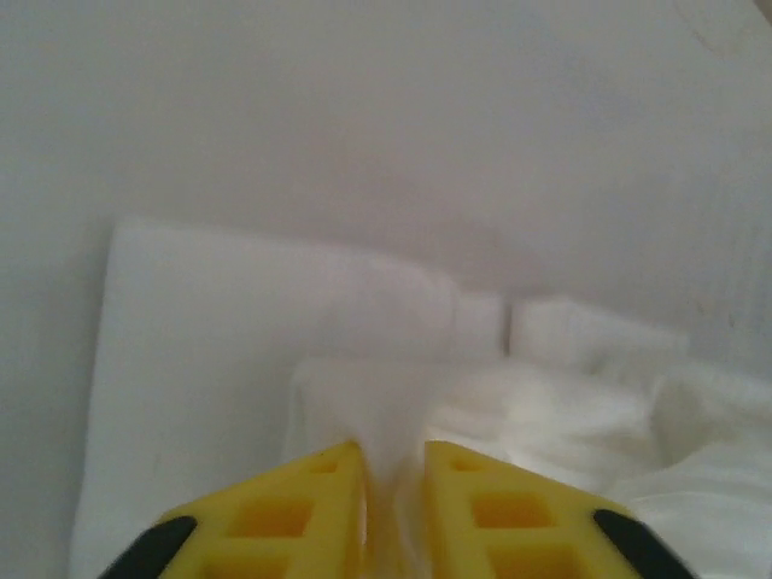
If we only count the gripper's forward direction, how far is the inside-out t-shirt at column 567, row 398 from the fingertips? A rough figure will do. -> Around 8cm
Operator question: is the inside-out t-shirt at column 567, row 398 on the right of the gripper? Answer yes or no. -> Yes
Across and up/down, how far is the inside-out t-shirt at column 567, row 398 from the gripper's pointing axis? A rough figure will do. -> Right: 7cm, down: 4cm
